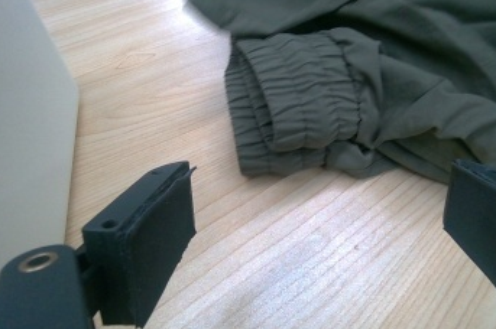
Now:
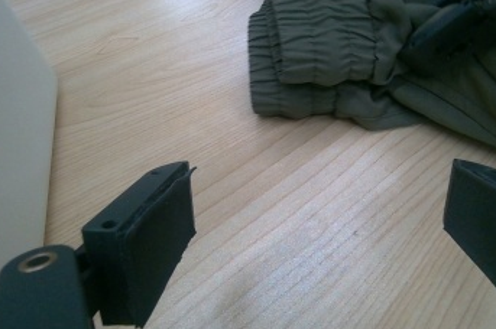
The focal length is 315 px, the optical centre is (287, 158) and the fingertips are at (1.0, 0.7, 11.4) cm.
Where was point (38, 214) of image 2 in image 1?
[57, 216]
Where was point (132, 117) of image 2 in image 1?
[147, 130]
